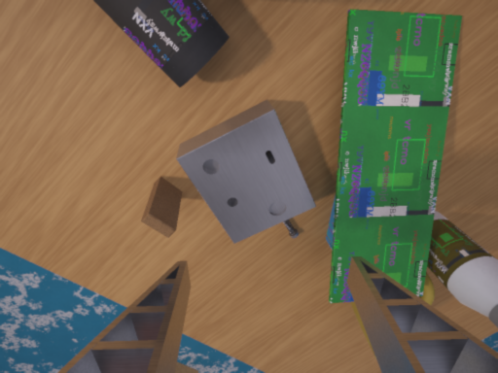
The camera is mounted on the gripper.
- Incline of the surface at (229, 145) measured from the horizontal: 0°
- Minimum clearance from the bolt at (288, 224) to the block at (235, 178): 0.017 m
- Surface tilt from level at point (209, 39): 35°
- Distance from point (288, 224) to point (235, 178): 0.086 m
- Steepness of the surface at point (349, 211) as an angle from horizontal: 18°
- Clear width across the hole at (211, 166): 0.012 m
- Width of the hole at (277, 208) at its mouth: 0.014 m
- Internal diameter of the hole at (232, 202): 0.009 m
